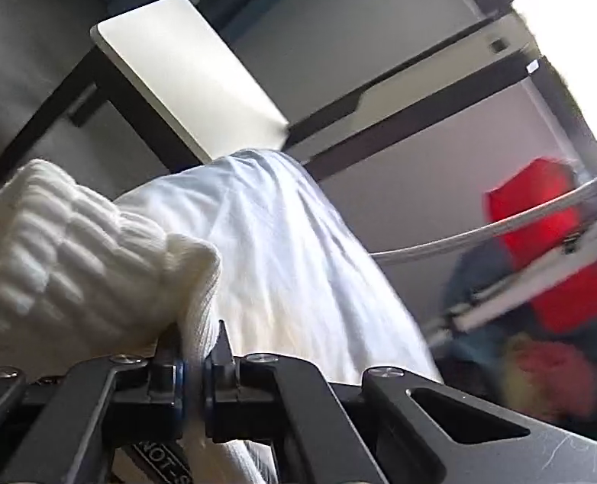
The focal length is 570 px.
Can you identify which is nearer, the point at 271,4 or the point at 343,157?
the point at 343,157

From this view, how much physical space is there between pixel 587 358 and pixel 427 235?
584mm

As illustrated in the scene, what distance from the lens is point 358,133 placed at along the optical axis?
84.6 cm

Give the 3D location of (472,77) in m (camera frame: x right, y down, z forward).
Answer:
(0.249, -0.223, 0.758)

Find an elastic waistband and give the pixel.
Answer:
(66, 267)

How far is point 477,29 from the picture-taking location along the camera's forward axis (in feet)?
3.321

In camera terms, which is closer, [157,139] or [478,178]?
[157,139]

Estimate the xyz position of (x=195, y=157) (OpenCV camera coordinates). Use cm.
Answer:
(-16.9, -14.0, 93.5)

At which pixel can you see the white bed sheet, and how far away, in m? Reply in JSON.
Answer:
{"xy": [311, 274], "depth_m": 0.461}

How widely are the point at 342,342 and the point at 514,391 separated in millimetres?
964

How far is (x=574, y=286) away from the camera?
1062mm

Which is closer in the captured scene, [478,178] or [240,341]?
[240,341]

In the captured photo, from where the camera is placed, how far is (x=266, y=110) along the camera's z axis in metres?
1.179

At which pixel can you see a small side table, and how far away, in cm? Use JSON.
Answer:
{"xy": [188, 76], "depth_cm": 100.3}

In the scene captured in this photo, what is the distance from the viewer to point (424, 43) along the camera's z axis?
1.538m

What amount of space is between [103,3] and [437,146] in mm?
1148

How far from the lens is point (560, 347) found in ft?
4.285

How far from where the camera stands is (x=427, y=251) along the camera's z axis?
3.539 feet

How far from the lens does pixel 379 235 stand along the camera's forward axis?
166.0 cm

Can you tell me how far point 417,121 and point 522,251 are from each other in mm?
438
